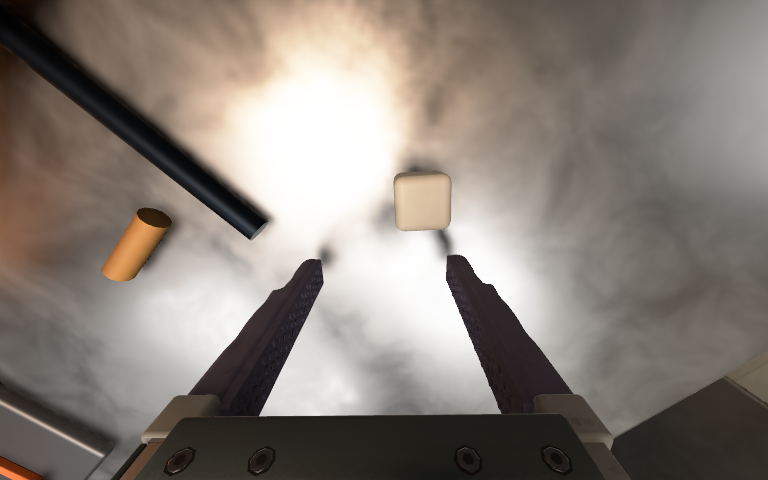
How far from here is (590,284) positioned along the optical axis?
183 mm

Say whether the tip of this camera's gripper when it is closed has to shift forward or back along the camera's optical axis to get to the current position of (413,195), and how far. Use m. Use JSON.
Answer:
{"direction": "back", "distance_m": 0.030}

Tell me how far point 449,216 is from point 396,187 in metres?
0.032

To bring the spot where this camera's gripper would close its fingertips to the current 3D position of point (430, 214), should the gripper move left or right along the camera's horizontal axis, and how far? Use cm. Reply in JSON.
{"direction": "right", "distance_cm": 2.4}

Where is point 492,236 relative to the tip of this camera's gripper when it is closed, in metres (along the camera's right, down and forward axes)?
(0.070, -0.020, 0.007)

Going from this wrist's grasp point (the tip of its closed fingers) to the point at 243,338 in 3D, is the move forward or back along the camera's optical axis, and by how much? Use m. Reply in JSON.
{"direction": "back", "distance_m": 0.070}

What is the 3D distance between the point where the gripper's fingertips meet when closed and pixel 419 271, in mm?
29

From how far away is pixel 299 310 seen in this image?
0.124m

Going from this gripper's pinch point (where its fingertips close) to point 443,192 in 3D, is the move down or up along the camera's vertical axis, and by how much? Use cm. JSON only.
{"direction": "up", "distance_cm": 4.2}

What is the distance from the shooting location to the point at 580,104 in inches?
5.86

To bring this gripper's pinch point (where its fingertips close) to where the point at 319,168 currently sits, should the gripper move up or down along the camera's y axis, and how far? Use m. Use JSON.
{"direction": "up", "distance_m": 0.061}

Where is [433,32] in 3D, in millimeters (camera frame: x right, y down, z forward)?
(26, -108, 140)

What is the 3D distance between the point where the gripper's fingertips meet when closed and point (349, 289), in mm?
37

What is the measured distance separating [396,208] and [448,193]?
2.8 centimetres

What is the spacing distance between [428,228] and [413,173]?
0.102 ft

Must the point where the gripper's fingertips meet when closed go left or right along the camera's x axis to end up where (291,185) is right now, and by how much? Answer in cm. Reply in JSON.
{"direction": "left", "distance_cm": 5.7}

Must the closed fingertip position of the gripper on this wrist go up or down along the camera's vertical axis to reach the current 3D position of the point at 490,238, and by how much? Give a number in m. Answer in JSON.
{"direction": "up", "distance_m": 0.019}

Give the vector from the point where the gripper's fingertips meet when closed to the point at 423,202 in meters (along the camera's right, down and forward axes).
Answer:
(0.020, -0.037, -0.029)

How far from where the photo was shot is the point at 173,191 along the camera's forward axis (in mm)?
170

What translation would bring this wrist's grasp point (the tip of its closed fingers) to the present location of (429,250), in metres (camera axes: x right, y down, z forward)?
(0.030, -0.011, 0.011)
